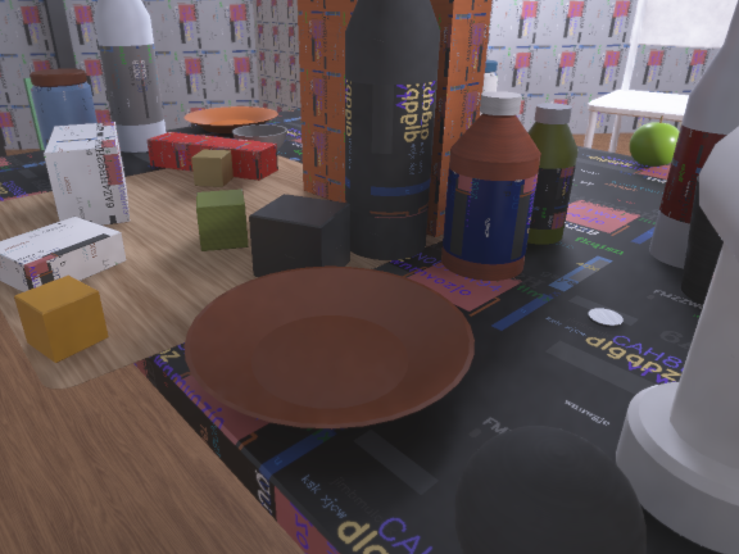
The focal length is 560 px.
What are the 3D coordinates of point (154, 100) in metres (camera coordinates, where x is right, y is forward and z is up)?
(-0.319, 0.801, 0.262)

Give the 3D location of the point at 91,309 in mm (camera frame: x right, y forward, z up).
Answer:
(-184, 358, -22)

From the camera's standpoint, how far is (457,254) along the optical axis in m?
0.47

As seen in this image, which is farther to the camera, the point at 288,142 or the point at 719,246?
the point at 288,142

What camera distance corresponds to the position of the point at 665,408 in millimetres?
277

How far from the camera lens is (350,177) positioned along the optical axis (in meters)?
0.48

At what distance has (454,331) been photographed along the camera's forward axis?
35.9 centimetres

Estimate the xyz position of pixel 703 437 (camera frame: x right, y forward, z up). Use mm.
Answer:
(141, 249, -68)

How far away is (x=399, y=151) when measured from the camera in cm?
45.1

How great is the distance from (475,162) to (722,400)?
0.793 feet

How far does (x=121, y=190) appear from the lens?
54.7 cm

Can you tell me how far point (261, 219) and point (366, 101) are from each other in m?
0.12

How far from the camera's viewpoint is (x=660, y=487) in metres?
0.25

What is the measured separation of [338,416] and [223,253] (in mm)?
251

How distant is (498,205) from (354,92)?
0.14 meters

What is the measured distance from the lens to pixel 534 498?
0.19m

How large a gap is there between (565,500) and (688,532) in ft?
0.32

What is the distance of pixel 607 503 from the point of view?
7.61 inches

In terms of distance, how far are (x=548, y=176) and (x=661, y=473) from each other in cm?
30.9
